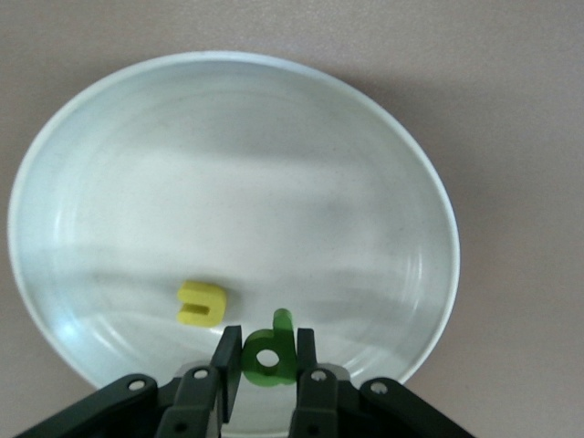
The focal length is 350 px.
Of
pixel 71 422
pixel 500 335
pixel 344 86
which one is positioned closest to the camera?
pixel 71 422

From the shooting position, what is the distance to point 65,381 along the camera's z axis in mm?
219

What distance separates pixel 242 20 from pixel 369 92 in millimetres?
58

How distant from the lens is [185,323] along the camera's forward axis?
0.182 meters

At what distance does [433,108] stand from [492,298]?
105mm

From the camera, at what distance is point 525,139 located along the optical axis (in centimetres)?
15.2

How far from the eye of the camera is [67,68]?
0.146 meters

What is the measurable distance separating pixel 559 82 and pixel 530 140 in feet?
0.079

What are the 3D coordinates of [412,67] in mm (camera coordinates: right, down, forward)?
(48, -62, 142)

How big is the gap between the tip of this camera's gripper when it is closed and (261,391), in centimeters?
5.7

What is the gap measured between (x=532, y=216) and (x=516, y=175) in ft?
0.076

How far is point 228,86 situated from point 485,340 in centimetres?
18.7

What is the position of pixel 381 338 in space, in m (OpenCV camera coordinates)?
(0.045, 0.061, 0.182)

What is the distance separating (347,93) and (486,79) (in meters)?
0.064

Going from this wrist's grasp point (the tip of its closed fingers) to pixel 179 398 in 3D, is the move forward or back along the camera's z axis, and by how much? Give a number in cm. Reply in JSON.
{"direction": "back", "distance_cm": 5.8}

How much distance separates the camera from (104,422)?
0.313ft

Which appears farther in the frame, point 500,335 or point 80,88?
point 500,335

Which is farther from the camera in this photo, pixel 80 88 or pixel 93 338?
pixel 93 338

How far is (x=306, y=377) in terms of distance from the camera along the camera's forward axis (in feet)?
0.383

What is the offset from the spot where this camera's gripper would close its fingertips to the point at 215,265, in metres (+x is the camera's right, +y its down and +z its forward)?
(-0.029, -0.037, 0.014)

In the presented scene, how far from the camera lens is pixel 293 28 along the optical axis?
0.452 feet

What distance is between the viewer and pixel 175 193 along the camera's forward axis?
0.163m

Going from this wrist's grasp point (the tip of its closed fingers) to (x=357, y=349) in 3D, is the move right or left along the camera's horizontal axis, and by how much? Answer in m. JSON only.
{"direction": "right", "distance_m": 0.045}

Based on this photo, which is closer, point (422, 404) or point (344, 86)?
point (422, 404)

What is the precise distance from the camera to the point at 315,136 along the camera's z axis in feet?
0.486

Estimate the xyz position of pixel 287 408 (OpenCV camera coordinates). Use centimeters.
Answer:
(-0.4, 10.7, 20.0)

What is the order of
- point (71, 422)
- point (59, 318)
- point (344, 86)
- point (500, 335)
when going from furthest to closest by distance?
point (500, 335) > point (59, 318) > point (344, 86) > point (71, 422)
